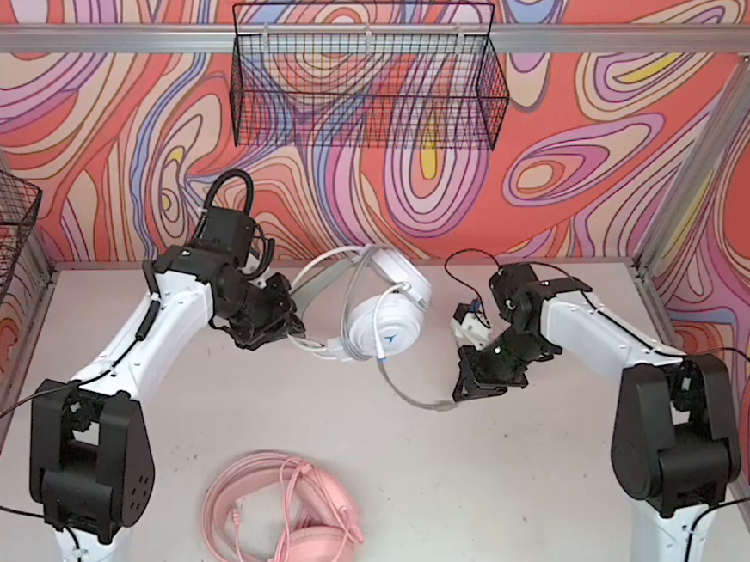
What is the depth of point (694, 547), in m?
0.601
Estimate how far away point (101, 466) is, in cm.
52.9
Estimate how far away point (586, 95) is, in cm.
103.6
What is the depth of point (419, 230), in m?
1.237
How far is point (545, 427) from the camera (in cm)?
100.8
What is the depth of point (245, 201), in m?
0.859
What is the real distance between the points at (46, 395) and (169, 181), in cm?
69.0
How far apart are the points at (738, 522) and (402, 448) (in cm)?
48.9
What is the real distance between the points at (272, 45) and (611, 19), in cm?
51.3
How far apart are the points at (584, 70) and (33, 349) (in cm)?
103.3
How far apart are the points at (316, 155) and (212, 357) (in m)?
0.398
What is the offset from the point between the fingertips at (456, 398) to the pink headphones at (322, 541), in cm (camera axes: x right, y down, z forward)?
-21.2, 15.9, -19.3
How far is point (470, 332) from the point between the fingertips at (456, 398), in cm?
10.9
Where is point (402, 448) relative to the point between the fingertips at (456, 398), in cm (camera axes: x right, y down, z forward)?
-8.5, 7.9, -0.4
